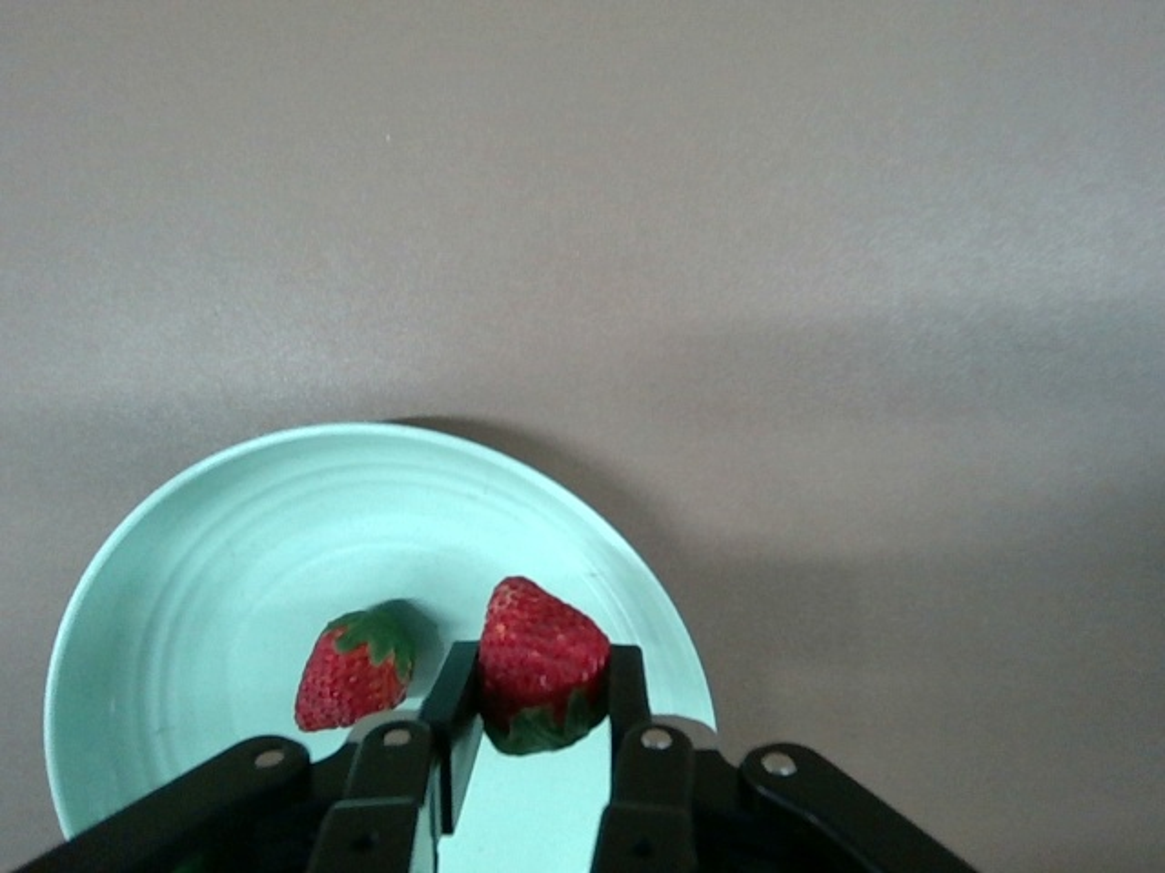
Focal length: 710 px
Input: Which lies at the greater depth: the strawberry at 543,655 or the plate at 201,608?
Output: the plate
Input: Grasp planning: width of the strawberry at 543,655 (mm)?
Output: 26 millimetres
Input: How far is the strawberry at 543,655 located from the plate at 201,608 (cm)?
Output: 14.0 centimetres
